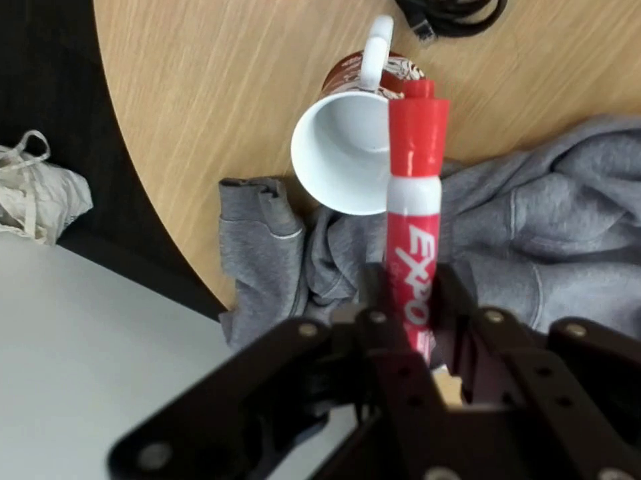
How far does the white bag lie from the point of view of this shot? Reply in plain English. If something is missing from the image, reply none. Measured from the camera, the white bag is 139 centimeters away.
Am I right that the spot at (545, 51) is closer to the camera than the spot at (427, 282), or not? no
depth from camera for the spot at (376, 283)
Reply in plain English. From where the picture was taken, the spot at (376, 283) is about 15 centimeters away.
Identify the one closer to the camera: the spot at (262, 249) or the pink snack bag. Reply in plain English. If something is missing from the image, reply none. none
